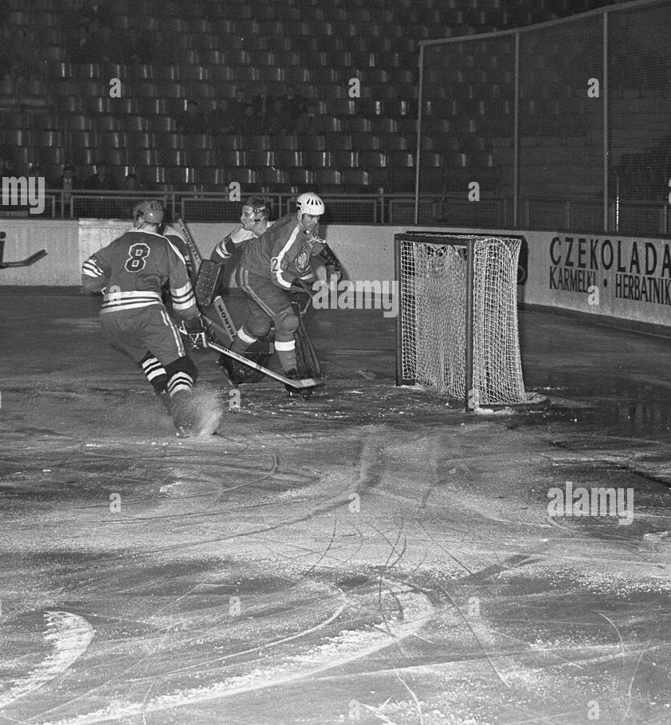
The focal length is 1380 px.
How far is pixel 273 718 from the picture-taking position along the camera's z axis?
14.8 ft

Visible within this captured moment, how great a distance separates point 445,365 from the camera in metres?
11.5

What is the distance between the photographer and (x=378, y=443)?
30.8 feet

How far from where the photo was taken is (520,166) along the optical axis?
20.0 metres

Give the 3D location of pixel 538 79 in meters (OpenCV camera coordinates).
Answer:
(2.93, -4.08, 19.75)

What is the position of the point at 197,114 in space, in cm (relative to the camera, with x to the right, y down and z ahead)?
(-264, -473, 2621)

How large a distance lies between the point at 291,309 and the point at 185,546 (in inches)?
196

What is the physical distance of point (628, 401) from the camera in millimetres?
11319

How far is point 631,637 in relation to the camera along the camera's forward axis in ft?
17.5

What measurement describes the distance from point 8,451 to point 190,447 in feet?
3.91

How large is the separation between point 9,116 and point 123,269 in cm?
1760

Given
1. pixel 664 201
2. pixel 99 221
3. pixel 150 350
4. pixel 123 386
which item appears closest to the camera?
pixel 150 350

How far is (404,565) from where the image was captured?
6.37 m

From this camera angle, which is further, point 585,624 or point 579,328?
point 579,328

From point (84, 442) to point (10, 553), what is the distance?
9.61ft

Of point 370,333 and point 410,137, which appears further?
point 410,137

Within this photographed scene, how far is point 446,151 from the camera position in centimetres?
2659

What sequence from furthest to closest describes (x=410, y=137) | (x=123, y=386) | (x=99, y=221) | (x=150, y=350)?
(x=410, y=137) → (x=99, y=221) → (x=123, y=386) → (x=150, y=350)

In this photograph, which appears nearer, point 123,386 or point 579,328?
point 123,386

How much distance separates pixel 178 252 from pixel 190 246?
1140 millimetres

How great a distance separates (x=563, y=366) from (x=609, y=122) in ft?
18.0

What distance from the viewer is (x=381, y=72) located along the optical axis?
2803 centimetres

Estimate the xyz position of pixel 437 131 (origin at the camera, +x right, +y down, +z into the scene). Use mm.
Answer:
(2005, -4510, 26853)
